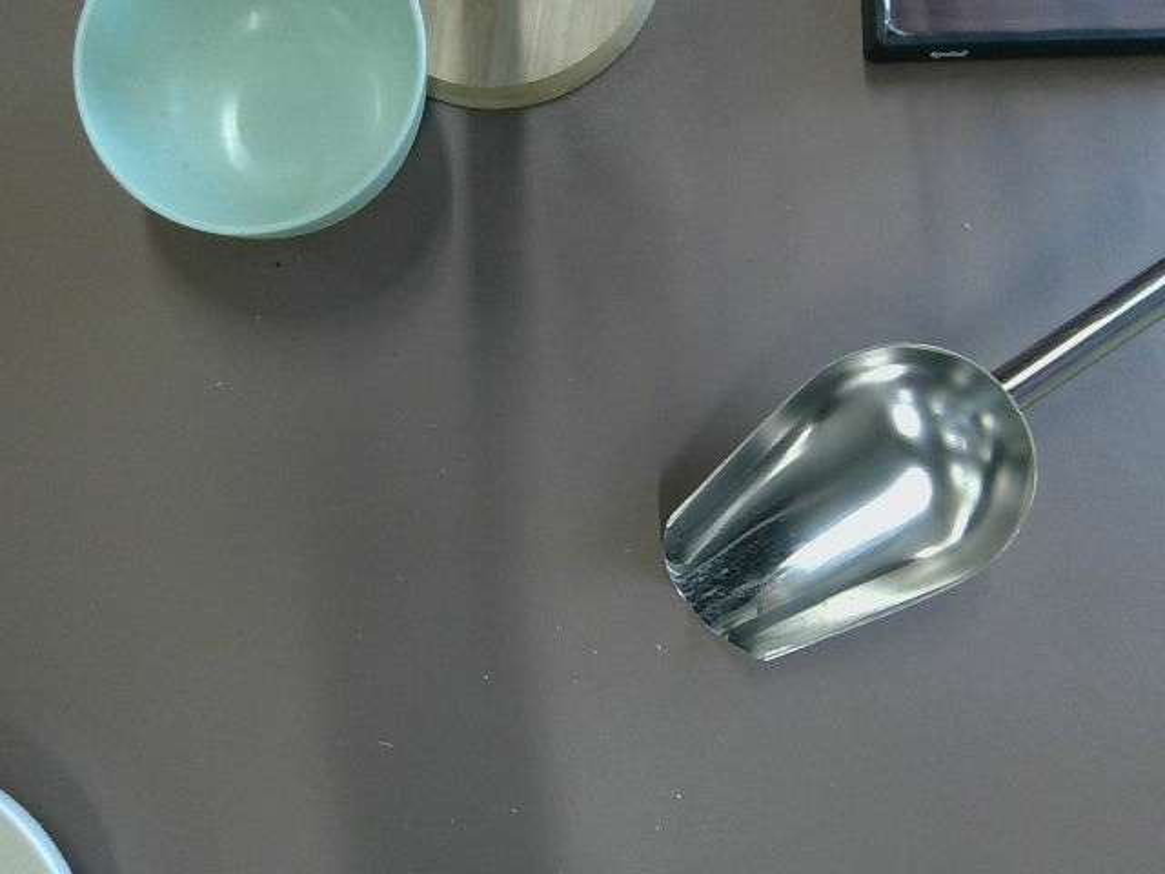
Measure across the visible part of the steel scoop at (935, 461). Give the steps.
Real size ≈ 9.3 cm
Edge pixels: (884, 346), (982, 567)
Apparent size = √((982 - 884)² + (567 - 346)²) = 242 px
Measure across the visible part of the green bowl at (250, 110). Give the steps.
Real size ≈ 12.8 cm
Edge pixels: (81, 119), (421, 119)
Apparent size = 421 - 81 = 340 px
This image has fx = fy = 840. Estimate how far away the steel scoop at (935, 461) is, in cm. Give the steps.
Depth = focal length · real size / apparent size = 840 · 9.3 / 242 = 32.3 cm
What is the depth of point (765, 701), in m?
0.36
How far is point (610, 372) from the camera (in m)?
0.37
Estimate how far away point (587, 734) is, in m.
0.36
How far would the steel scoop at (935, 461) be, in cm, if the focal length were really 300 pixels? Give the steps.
Depth = focal length · real size / apparent size = 300 · 9.3 / 242 = 11.5 cm
